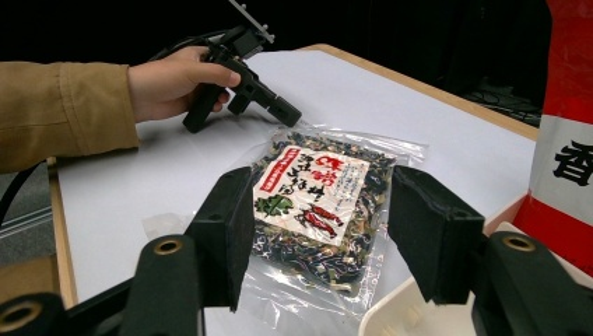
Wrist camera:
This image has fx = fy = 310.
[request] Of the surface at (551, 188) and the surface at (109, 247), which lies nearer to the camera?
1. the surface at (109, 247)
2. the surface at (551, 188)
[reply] 2
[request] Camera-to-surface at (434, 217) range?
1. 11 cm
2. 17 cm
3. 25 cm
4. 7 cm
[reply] 4
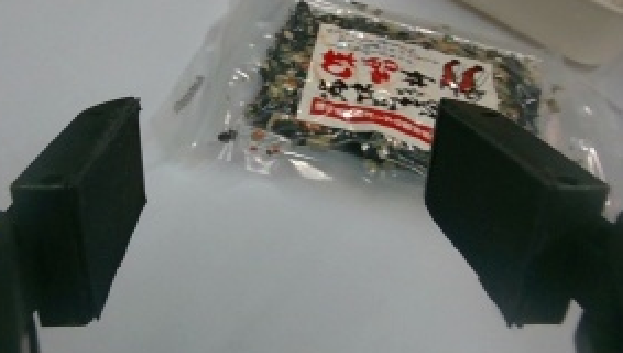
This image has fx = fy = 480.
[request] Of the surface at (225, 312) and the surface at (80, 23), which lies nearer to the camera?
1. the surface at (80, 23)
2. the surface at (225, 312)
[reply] 2
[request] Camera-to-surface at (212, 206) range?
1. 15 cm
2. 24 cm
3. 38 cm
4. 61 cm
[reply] 2
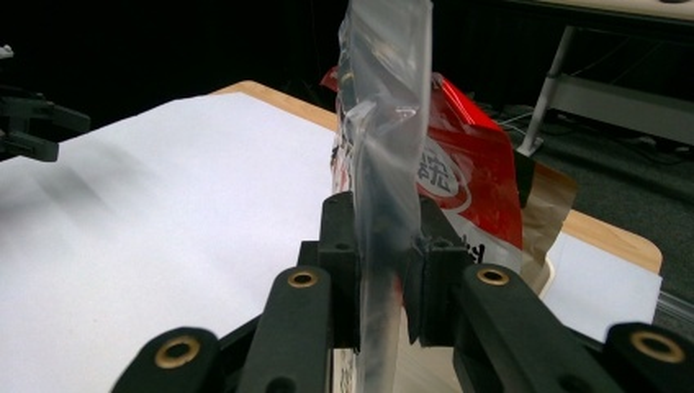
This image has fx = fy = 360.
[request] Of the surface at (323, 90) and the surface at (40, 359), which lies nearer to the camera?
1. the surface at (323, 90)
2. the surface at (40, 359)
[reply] 2
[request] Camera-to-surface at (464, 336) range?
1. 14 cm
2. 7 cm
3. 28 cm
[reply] 2
